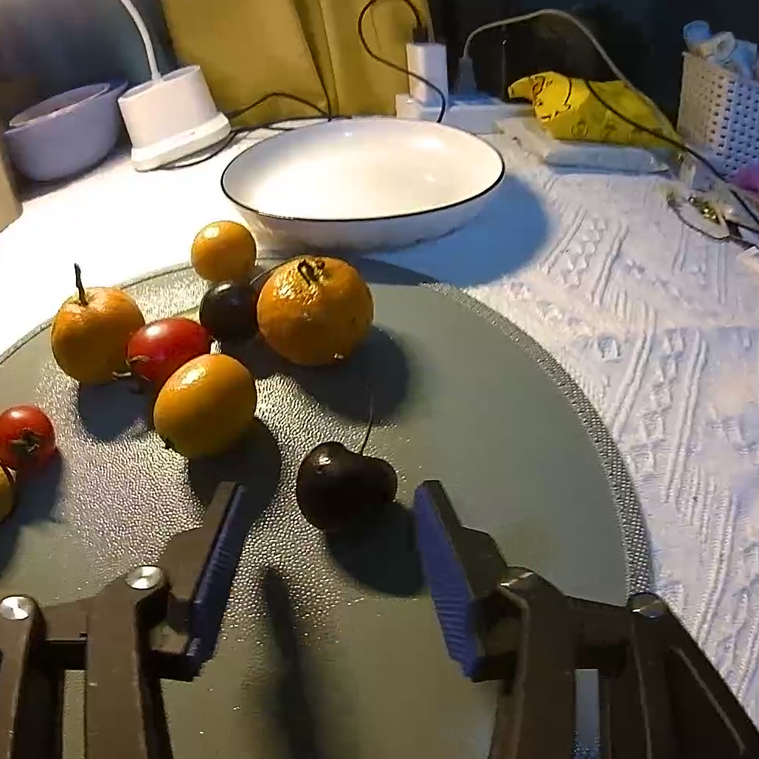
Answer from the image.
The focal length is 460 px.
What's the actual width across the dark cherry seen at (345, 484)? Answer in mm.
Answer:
I'd put it at 27 mm.
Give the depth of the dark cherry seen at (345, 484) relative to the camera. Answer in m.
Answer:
Maybe 0.120 m.
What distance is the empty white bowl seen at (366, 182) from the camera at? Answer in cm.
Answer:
Around 28.7 cm.
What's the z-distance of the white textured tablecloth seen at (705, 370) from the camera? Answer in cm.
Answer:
15.5 cm.
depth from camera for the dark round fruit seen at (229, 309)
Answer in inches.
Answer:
Close to 7.0 in.
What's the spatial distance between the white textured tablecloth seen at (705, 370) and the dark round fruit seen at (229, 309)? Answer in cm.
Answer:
roughly 21.3 cm
